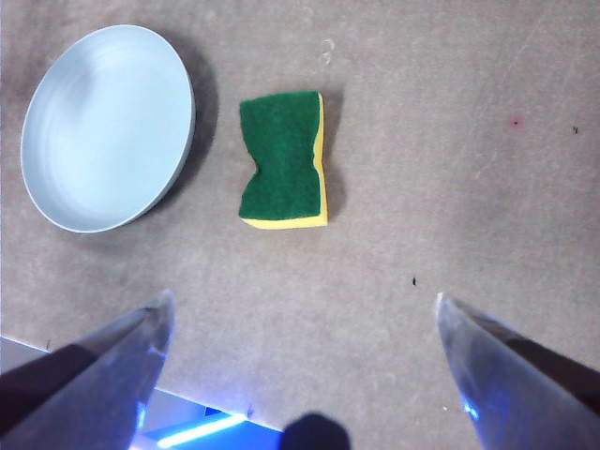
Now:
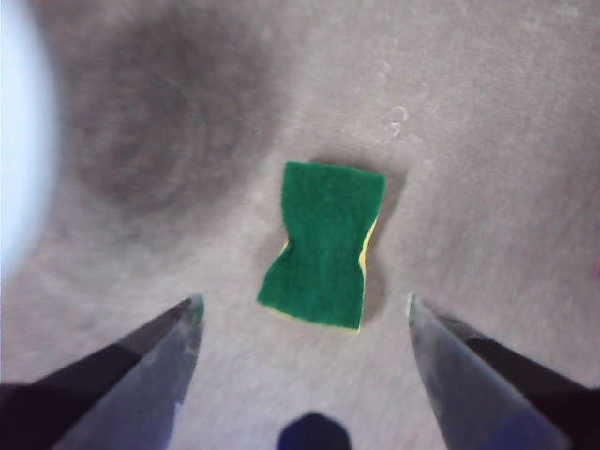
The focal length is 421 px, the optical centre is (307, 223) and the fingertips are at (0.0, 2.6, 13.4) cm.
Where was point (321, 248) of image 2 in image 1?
[278, 160]
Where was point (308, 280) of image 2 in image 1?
[274, 187]
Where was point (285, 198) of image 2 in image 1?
[245, 132]
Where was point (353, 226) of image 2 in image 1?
[302, 137]
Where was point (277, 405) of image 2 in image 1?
[279, 300]
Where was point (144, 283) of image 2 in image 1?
[158, 236]
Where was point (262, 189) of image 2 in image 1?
[232, 137]
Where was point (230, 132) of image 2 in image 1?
[198, 101]
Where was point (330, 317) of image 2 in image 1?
[295, 209]
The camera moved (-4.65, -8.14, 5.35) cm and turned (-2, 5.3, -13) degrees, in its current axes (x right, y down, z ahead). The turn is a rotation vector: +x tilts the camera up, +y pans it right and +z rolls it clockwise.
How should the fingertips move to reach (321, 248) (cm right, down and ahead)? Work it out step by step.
In image 1: (278, 160)
Lens distortion: small
Without the rotation = (278, 160) rotated by (2, -5.3, 13) degrees = (255, 135)
Disparity in y = 135 - 248 = -113 px
Pixels from centre = 135 - 223 = -88 px
Depth = (focal length × move down - pixels from centre × move ahead) / disparity = (421 × (-8.14) - (-88) × 5.35) / (-113) = (-3426.94 - (-470.8)) / (-113) = -2956.14 / (-113) = 26.2 cm
Right of the camera = (x - centre x) × depth / focal length = (321 - 307) × 26.2 / 421 = 0.9 cm
Down from the camera = (y - centre y) × depth / focal length = (248 - 223) × 26.2 / 421 = 1.6 cm
Offset = (right, down, depth) - fingertips = (0.9, 1.6, 26.2) - (0.0, 2.6, 13.4) = (0.9, -1.0, 12.8) cm
Between the fingers? no
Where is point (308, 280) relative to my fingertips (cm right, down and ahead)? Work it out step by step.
In image 1: (274, 187)
Lens distortion: small
Without the rotation = (274, 187) rotated by (2, -5.3, 13) degrees = (245, 161)
Disparity in y = 161 - 280 = -119 px
Pixels from centre = 161 - 223 = -62 px
Depth = (focal length × move down - pixels from centre × move ahead) / disparity = (421 × (-8.14) - (-62) × 5.35) / (-119) = (-3426.94 - (-331.7)) / (-119) = -3095.24 / (-119) = 26.0 cm
Right of the camera = (x - centre x) × depth / focal length = (308 - 307) × 26.0 / 421 = 0.1 cm
Down from the camera = (y - centre y) × depth / focal length = (280 - 223) × 26.0 / 421 = 3.5 cm
Offset = (right, down, depth) - fingertips = (0.1, 3.5, 26.0) - (0.0, 2.6, 13.4) = (0.1, 0.9, 12.6) cm
Between the fingers? no
